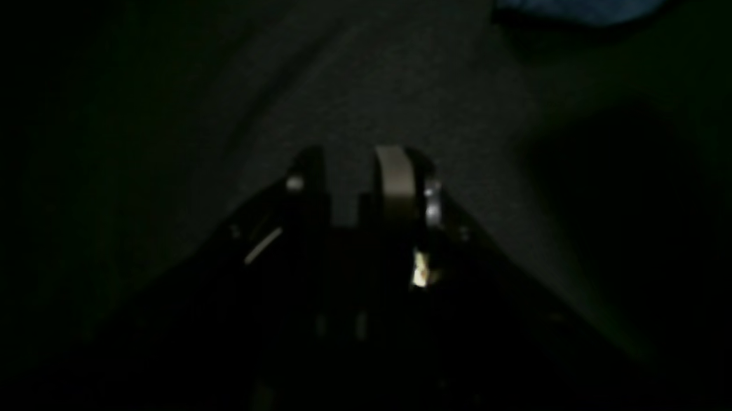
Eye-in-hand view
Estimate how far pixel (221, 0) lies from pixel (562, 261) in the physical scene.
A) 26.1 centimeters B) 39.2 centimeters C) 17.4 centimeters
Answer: A)
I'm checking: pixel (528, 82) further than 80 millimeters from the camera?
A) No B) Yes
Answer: B)
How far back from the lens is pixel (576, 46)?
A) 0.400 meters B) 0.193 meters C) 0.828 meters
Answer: B)
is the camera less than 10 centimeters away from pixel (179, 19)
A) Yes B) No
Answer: B)
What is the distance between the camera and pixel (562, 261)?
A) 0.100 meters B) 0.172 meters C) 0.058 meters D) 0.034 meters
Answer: B)
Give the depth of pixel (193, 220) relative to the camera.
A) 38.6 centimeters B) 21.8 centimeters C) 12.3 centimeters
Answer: B)
